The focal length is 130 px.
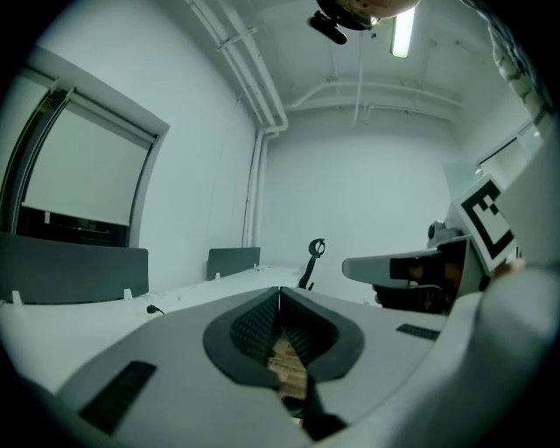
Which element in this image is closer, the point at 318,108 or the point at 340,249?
the point at 340,249

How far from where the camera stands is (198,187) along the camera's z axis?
2.945 feet

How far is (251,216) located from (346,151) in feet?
5.39

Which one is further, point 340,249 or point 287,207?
point 287,207

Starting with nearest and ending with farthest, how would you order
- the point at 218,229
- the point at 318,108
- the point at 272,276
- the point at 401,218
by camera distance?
the point at 218,229 → the point at 272,276 → the point at 401,218 → the point at 318,108

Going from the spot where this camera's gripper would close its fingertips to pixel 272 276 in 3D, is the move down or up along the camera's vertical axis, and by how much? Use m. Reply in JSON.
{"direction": "down", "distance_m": 0.462}

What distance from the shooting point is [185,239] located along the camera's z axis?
80.6 cm

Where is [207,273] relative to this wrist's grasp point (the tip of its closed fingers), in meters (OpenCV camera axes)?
(-0.537, 0.316, 0.762)

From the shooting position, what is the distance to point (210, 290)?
723mm

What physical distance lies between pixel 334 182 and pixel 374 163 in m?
0.69

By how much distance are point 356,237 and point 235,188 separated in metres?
1.55

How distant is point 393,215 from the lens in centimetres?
140.5

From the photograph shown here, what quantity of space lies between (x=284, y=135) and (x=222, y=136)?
1.30 m

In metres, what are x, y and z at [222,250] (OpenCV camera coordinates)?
(-0.462, 0.222, 1.014)

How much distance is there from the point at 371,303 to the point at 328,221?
1.22 metres

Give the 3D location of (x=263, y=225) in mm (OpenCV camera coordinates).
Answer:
(-223, 27, 1866)

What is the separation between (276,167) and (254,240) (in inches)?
45.42

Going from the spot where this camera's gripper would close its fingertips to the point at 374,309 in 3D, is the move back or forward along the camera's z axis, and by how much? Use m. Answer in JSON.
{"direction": "back", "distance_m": 0.048}

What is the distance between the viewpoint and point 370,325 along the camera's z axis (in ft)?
0.16

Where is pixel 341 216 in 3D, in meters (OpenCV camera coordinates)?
(0.800, -0.089, 1.606)

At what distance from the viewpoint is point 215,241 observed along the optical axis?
3.591 feet

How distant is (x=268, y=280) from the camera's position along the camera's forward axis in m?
1.09

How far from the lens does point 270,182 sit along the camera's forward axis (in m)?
1.94

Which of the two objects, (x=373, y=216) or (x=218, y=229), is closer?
(x=218, y=229)

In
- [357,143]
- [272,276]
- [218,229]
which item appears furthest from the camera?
[357,143]

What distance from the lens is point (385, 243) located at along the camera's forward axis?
1.40 metres

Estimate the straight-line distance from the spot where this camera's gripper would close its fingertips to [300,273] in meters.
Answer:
1.39
